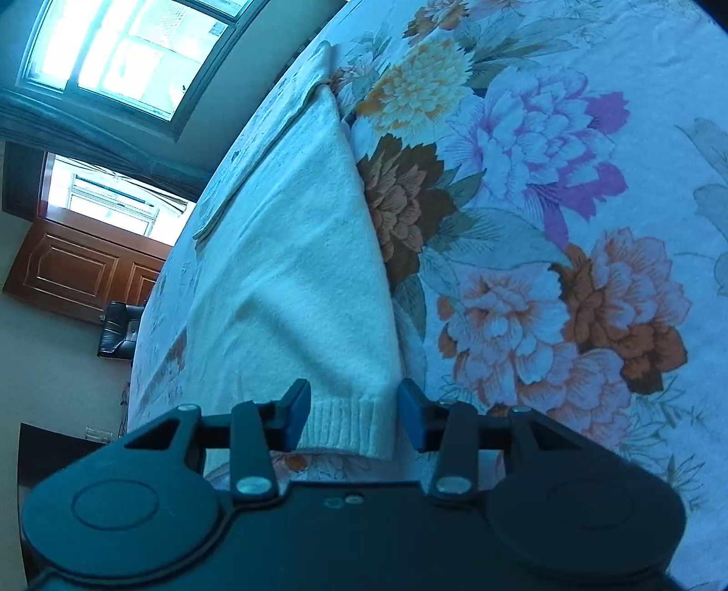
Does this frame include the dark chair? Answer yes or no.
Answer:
yes
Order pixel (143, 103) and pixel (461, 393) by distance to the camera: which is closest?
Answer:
pixel (461, 393)
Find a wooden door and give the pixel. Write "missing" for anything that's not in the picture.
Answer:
(77, 269)
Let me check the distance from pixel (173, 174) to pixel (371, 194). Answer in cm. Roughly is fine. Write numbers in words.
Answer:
two hundred twenty centimetres
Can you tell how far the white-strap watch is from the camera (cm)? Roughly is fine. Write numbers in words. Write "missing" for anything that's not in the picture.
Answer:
missing
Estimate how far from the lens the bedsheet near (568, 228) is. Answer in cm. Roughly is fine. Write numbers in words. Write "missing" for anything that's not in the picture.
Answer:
twelve centimetres
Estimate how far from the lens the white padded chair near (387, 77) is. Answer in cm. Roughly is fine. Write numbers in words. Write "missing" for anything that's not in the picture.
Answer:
missing
